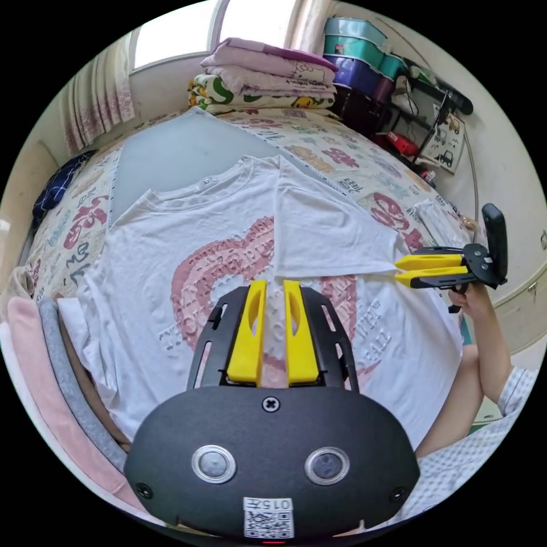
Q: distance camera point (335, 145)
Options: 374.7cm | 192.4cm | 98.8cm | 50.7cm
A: 50.7cm
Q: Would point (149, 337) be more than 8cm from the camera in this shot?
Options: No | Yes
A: Yes
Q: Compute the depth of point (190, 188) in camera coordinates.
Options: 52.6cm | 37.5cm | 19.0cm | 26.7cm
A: 26.7cm
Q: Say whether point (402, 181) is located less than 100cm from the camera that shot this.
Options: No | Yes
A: Yes
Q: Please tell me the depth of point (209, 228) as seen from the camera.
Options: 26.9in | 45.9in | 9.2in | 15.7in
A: 9.2in
